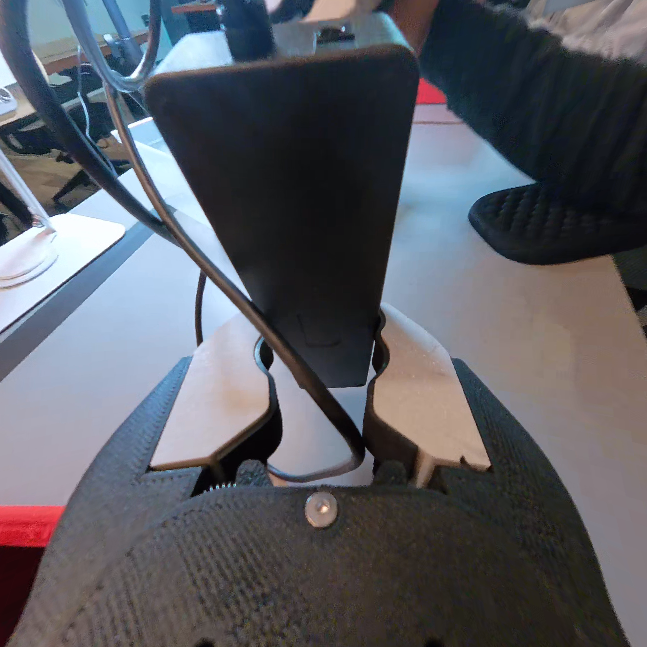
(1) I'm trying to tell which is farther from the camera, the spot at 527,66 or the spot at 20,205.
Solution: The spot at 20,205.
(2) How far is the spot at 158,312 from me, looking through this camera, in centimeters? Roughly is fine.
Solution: 30 cm.
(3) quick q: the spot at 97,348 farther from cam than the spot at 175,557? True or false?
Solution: True.
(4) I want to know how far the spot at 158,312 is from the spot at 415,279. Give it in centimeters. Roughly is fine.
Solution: 28 cm.
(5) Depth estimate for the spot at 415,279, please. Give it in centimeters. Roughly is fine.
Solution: 30 cm.
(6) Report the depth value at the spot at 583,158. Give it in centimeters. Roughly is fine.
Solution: 28 cm.
